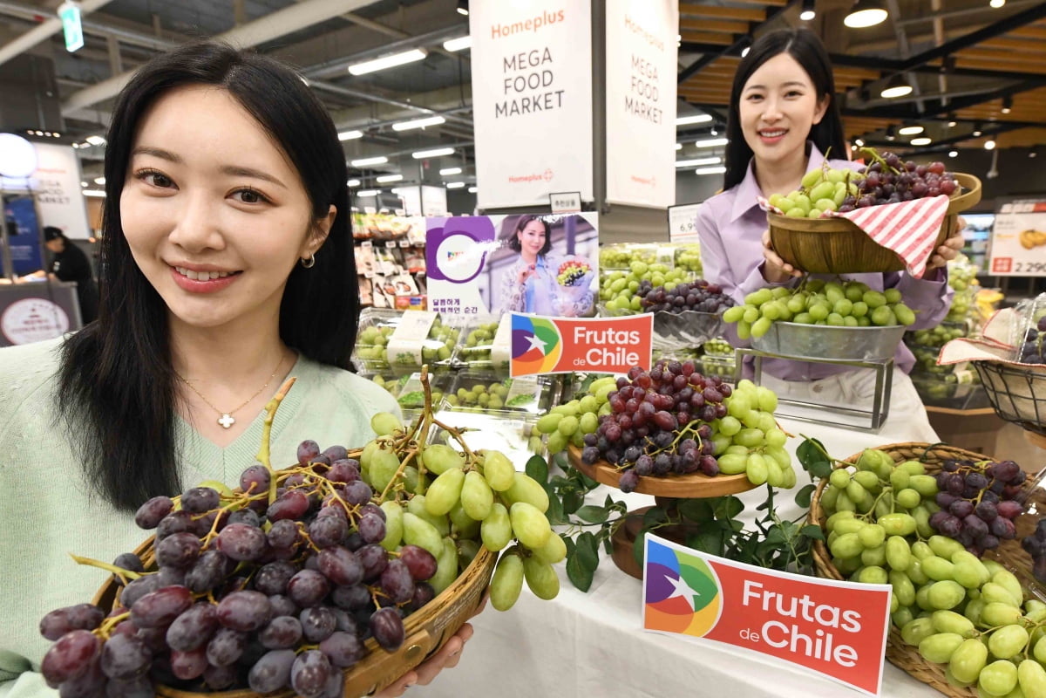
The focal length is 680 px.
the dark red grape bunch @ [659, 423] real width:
8.5 inches
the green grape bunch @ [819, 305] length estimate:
12.2 inches
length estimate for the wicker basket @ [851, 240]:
13.0 inches
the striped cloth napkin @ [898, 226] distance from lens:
38.1 inches
